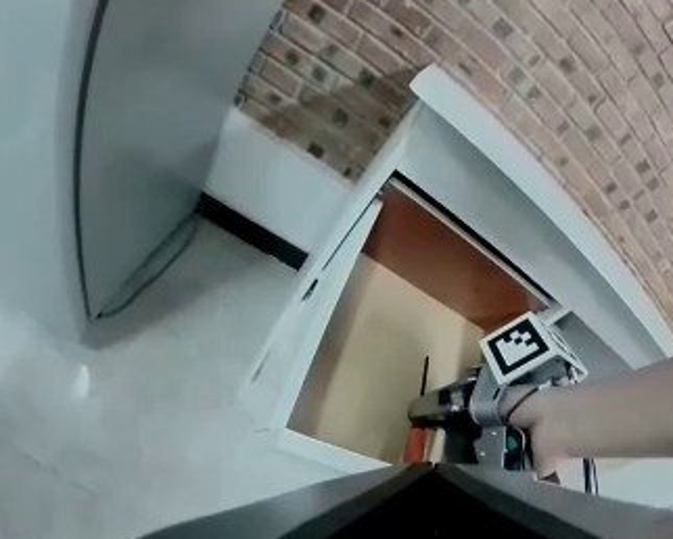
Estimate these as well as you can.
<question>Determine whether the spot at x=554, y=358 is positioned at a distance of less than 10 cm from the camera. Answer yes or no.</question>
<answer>No</answer>
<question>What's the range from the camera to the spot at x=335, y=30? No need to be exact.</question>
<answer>Close to 60 cm.</answer>
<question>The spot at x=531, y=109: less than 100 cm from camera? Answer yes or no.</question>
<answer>Yes</answer>
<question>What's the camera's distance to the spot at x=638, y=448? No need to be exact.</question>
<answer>The depth is 14 cm.</answer>
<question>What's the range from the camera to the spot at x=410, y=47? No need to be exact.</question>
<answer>Depth: 59 cm.</answer>
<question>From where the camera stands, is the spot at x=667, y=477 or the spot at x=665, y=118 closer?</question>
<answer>That would be the spot at x=665, y=118.</answer>
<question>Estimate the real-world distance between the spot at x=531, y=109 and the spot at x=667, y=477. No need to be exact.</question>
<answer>164 cm or so.</answer>
